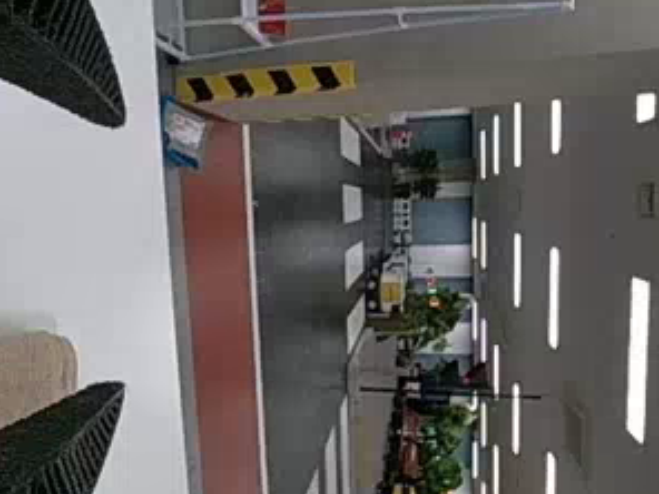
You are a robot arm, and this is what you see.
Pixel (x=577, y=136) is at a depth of 17.2 feet.
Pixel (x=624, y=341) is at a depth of 13.3 feet.
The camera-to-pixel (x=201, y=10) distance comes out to 6.8 feet.
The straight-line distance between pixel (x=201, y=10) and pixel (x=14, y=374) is 7.0 feet.
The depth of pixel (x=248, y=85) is 6.9 feet.
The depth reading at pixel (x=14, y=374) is 1.0 feet.
